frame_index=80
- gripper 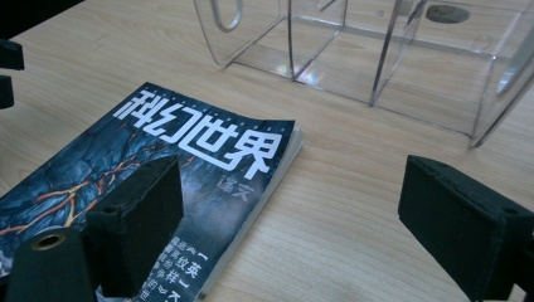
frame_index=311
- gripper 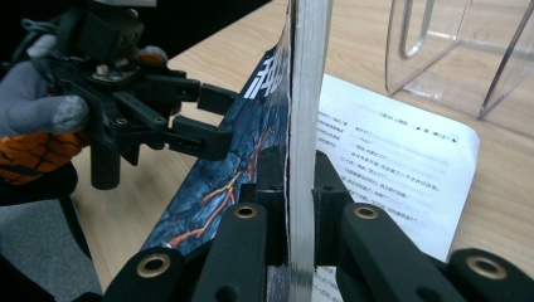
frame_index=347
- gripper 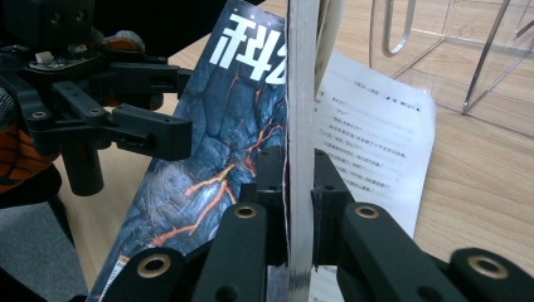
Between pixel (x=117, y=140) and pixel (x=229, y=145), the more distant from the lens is pixel (x=229, y=145).
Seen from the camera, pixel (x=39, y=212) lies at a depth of 132 cm.
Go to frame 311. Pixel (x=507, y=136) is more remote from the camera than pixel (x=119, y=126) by 6 cm.
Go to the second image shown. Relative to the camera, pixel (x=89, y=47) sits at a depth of 18 cm.
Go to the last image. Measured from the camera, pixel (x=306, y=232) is 8 cm away.
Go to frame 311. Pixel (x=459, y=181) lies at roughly 19 cm from the camera.
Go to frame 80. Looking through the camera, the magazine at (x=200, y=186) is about 20 cm away.
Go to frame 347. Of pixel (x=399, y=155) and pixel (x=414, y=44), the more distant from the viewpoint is pixel (x=414, y=44).
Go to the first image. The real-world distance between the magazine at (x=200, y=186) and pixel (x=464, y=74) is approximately 25 cm.
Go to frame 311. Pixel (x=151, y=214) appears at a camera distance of 26 cm.
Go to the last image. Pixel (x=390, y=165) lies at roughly 21 cm from the camera.
